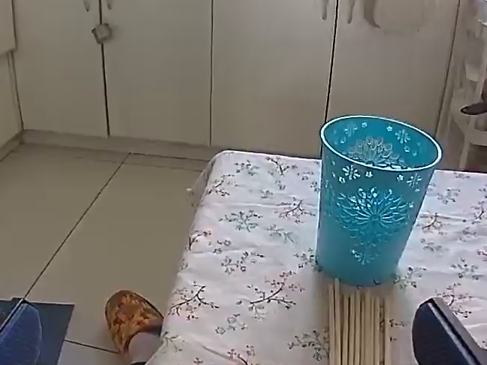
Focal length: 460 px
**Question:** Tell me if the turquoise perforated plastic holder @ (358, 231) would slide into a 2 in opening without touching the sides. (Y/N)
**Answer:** N.

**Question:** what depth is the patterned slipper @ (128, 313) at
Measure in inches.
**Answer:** That's 36.8 in.

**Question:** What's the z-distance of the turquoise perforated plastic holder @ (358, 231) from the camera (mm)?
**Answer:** Depth: 457 mm.

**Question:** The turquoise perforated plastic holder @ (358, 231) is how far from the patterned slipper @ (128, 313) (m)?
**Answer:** roughly 0.631 m

